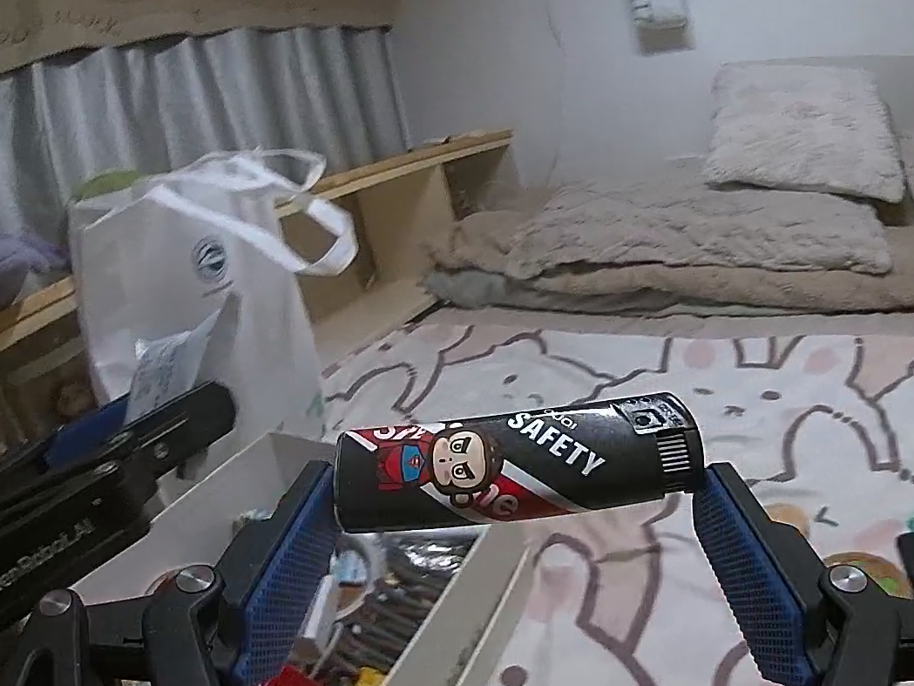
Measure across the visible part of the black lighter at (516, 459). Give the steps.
Actual size ≈ 2.3 cm
Edge pixels: (511, 413), (524, 519)
Size in the image = sqrt((524 - 511)^2 + (519 - 413)^2) = 107 px
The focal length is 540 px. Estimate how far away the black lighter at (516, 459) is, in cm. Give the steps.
Depth = focal length * actual size / size in the image = 540 * 2.3 / 107 = 11.6 cm
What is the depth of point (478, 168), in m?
1.407
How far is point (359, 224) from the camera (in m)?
1.214
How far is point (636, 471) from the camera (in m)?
0.107
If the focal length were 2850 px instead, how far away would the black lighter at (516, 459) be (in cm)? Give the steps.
Depth = focal length * actual size / size in the image = 2850 * 2.3 / 107 = 61.3 cm
